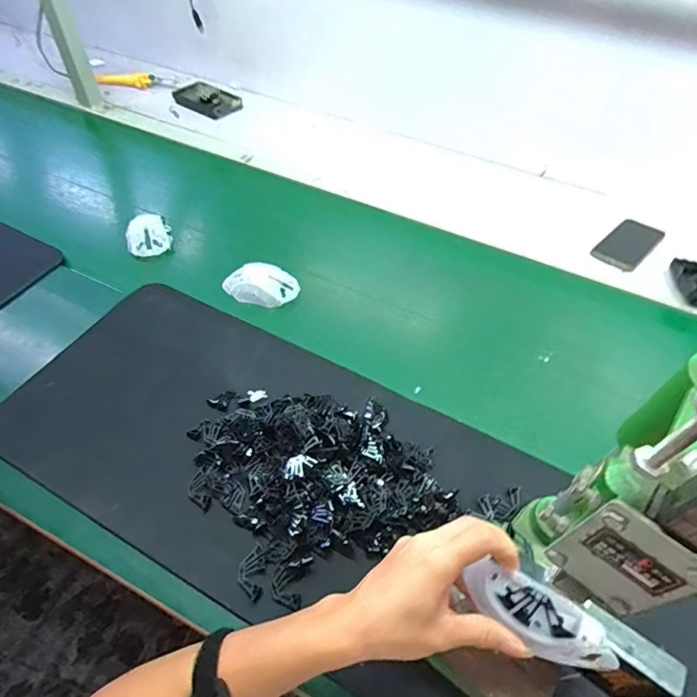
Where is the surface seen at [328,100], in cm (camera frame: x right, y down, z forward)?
(-6.7, -84.9, 158.0)

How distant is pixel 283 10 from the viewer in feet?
4.200

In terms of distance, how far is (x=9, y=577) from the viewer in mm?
891

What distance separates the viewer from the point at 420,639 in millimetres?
316

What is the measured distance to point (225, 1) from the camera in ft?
3.806

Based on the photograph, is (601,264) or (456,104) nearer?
(601,264)

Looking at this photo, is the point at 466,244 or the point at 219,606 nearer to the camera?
the point at 219,606

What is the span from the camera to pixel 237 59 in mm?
1292

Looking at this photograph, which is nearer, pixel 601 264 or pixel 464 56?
pixel 601 264

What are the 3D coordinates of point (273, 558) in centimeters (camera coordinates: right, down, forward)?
(-7.5, 20.9, 45.9)

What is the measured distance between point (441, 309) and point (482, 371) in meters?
0.159

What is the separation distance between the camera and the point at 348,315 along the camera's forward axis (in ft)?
2.204

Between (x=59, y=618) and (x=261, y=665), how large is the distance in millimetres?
764

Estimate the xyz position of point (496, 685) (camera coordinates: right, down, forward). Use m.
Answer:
(0.124, 0.281, 0.384)

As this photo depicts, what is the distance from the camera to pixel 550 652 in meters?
0.318

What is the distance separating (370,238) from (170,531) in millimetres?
616

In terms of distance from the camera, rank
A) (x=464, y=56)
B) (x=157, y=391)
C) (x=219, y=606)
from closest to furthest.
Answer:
1. (x=219, y=606)
2. (x=157, y=391)
3. (x=464, y=56)

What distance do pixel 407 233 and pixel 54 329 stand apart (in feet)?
1.925

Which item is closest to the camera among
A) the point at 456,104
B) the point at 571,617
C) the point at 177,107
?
the point at 571,617

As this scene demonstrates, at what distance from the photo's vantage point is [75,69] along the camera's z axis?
1.170 m

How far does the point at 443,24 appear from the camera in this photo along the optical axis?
1455 mm

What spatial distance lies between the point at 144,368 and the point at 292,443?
0.227 metres

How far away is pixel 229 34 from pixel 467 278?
38.91 inches
